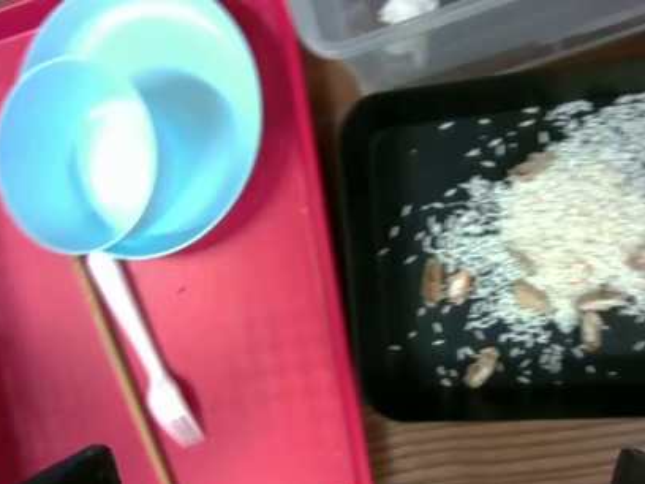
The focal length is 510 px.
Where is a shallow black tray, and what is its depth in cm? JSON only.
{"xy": [402, 166], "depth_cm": 32.1}
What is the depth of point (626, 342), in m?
0.300
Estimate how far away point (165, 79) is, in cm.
34.7
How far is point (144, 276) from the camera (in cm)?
36.6
